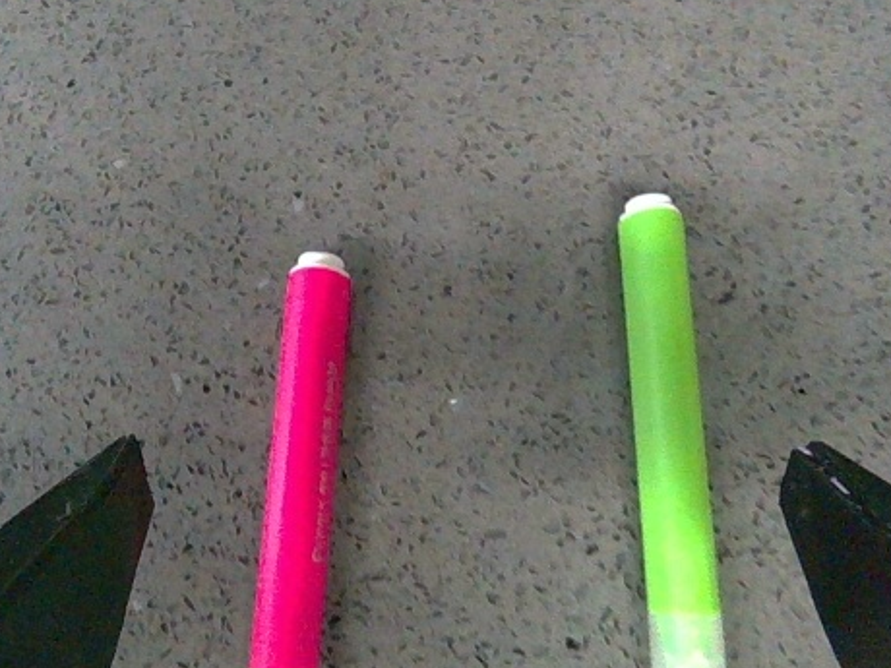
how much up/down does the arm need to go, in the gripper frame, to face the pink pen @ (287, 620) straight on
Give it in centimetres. down by 7.0
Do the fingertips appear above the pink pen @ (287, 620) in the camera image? yes
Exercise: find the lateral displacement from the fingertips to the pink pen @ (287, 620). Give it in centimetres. left by 2.9
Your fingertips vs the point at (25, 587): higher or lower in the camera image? higher
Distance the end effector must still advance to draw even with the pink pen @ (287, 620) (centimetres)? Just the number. 2.9
